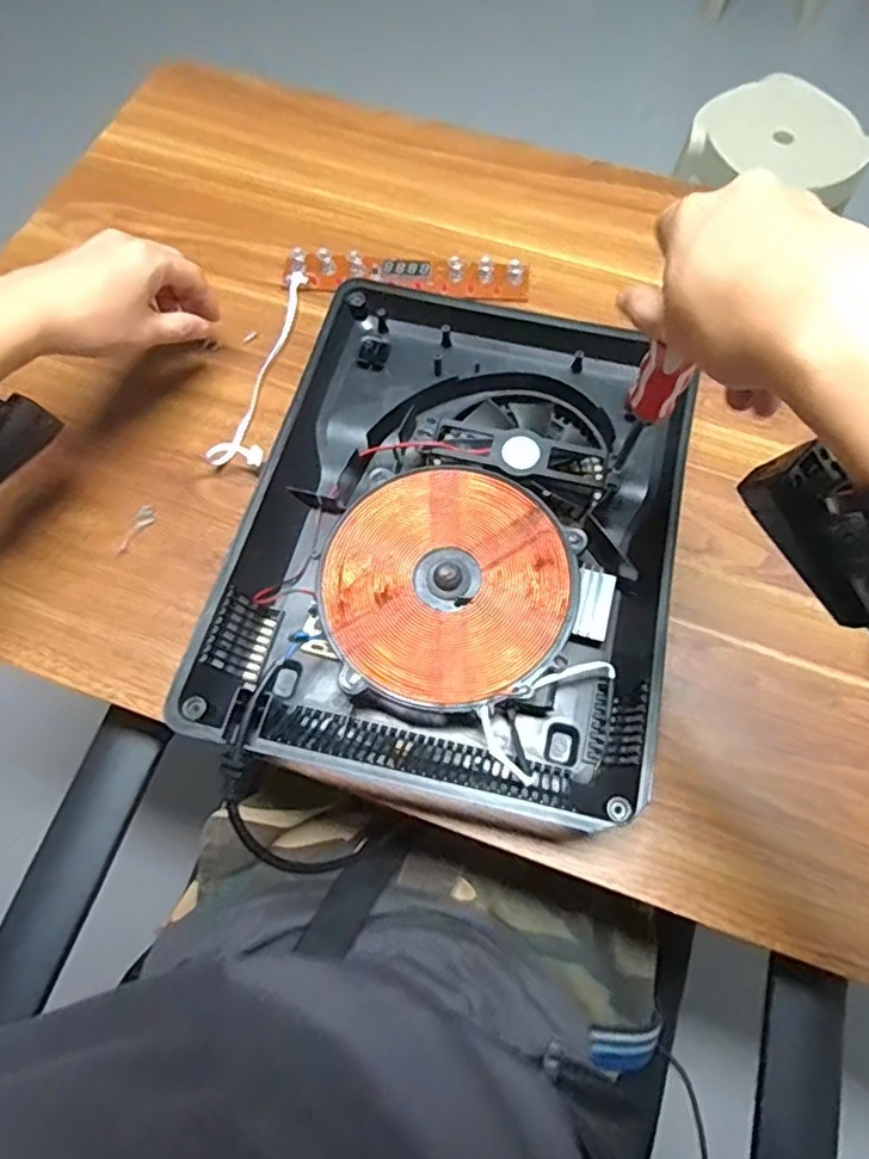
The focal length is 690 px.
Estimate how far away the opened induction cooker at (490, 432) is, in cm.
46.2
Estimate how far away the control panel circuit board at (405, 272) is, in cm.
59.0
